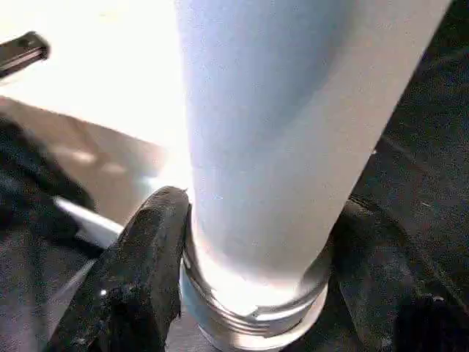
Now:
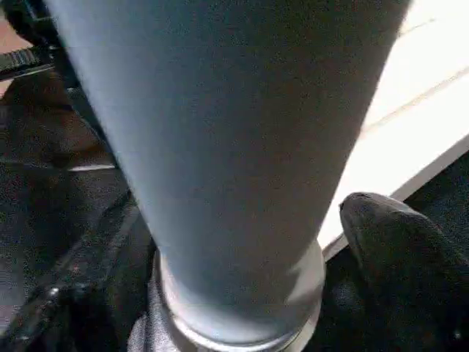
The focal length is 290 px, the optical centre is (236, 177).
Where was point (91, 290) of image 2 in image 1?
on the gripper
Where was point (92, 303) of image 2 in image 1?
on the gripper
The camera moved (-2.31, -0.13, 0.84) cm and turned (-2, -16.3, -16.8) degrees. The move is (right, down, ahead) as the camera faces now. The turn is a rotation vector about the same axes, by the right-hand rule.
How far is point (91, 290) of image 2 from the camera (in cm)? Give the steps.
Match in image 1: it moves with the camera, so can't triangulate
Depth ≈ 5.5 cm
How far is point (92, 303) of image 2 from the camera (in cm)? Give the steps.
Match in image 1: it moves with the camera, so can't triangulate
Depth ≈ 5.6 cm
